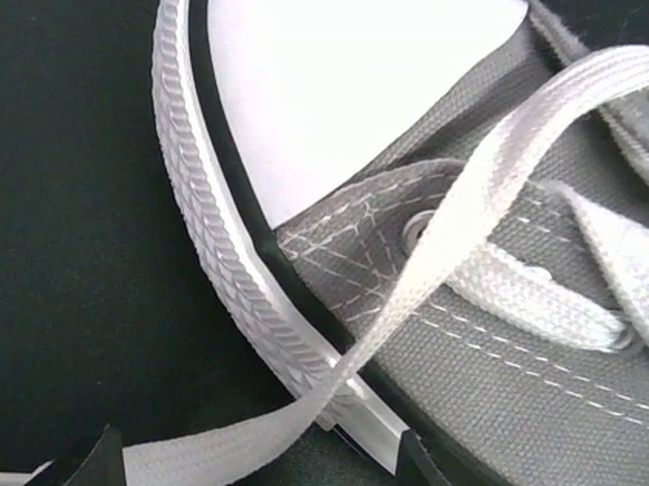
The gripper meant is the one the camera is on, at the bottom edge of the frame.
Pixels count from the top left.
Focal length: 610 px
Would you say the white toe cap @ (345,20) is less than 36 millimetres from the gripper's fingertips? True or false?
false
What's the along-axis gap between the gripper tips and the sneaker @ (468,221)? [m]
0.018 metres
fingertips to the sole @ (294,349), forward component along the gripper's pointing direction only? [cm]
2.0 centimetres
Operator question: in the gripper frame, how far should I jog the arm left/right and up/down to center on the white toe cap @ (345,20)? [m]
0.015 metres to the right and 0.063 metres up
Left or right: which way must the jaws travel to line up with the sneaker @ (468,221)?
right
